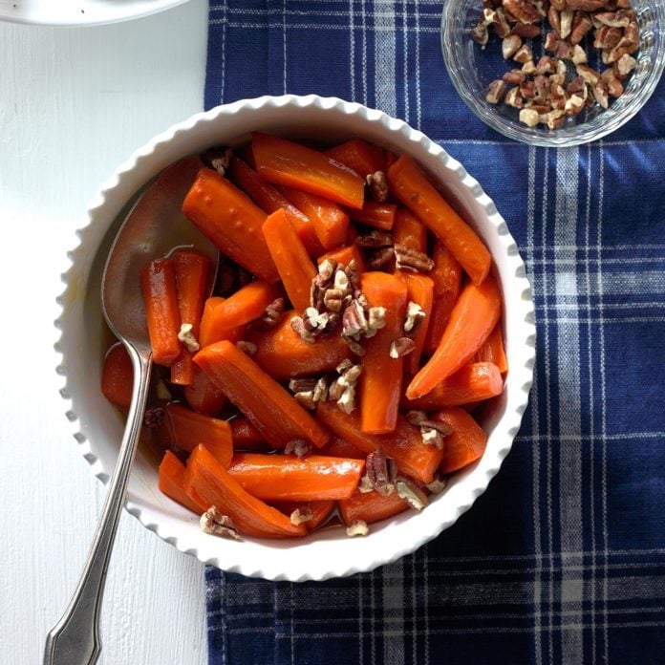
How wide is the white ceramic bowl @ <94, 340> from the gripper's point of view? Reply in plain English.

Somewhere near 19.3 cm.

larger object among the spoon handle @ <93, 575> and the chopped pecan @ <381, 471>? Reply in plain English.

That would be the spoon handle.

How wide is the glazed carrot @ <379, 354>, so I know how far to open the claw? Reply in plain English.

Just about 1.6 cm.

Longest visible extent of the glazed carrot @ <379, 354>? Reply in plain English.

Probably 6.4 cm.

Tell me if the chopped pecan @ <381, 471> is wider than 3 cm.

Nope.

